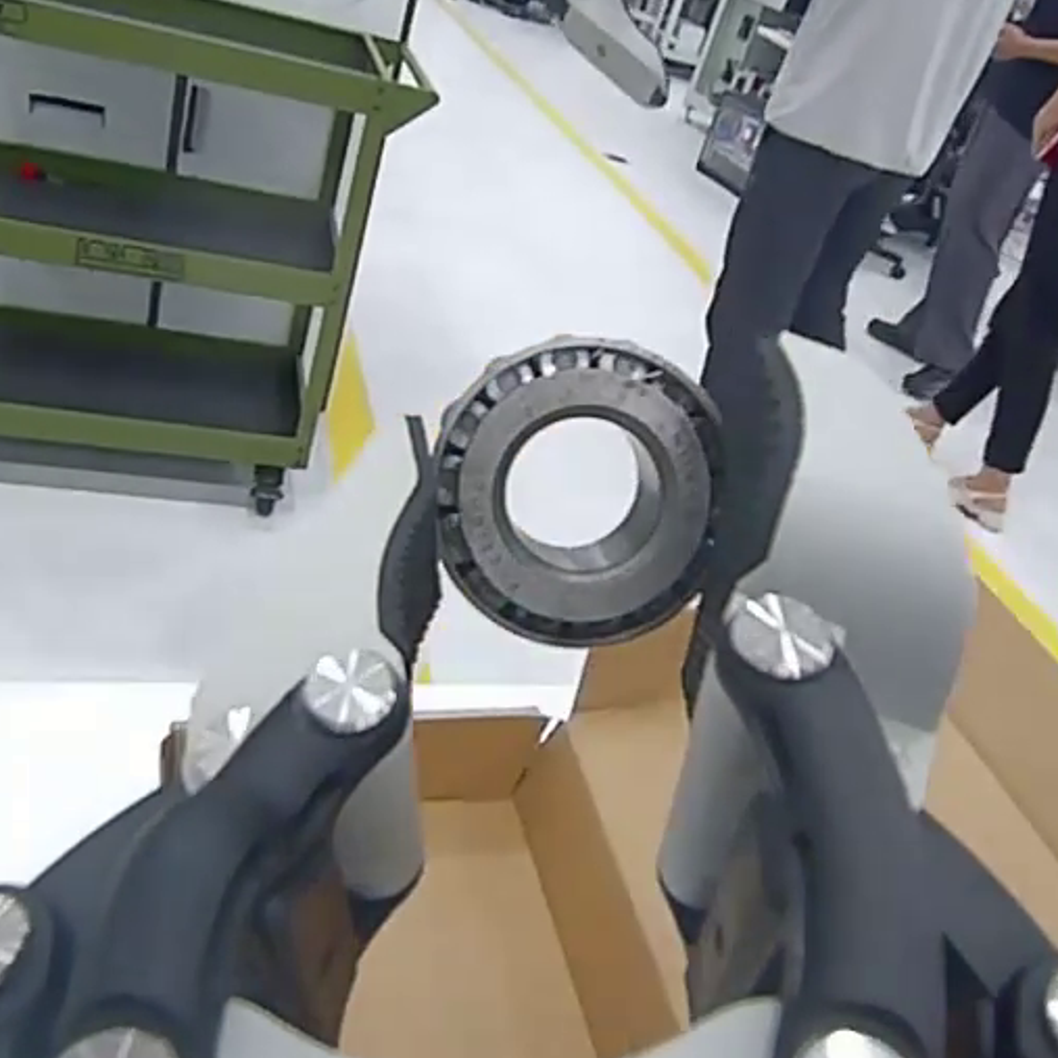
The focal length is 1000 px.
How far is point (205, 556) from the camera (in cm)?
159.4
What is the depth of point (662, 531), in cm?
12.3
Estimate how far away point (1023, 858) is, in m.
0.483
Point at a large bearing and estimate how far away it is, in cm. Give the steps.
Pixel: (606, 589)
Edges: (578, 341), (578, 645)
Size in pixels = 645 − 341 = 304 px
Real size ≈ 3.8 cm
Depth = focal length × real size ÷ size in pixels = 1000 × 3.8 ÷ 304 = 12.5 cm
